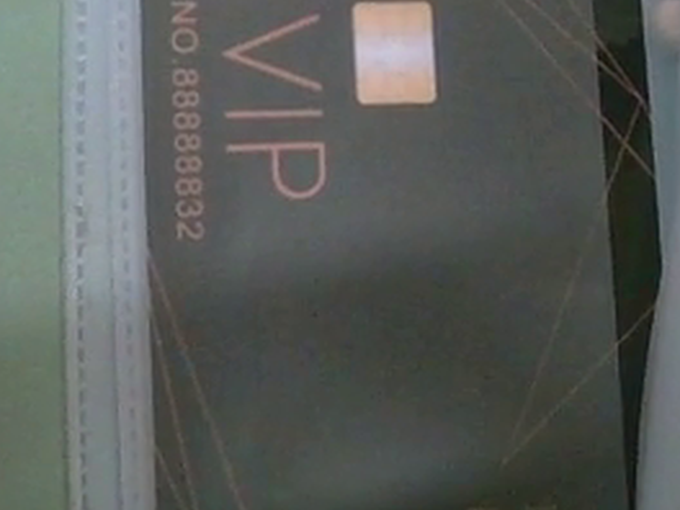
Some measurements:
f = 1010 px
The range from the camera to the surface at (x=279, y=215) is 10.4 cm.
The sage-green card holder at (x=9, y=372) sits 10.1 cm from the camera.
The estimated depth of the surface at (x=405, y=485) from the camera is 10.2 cm.
Along the camera's viewing axis, the surface at (x=596, y=490) is 10.3 cm out.
The vector from the sage-green card holder at (x=9, y=372) to the surface at (x=88, y=421) has a length of 0.9 cm.
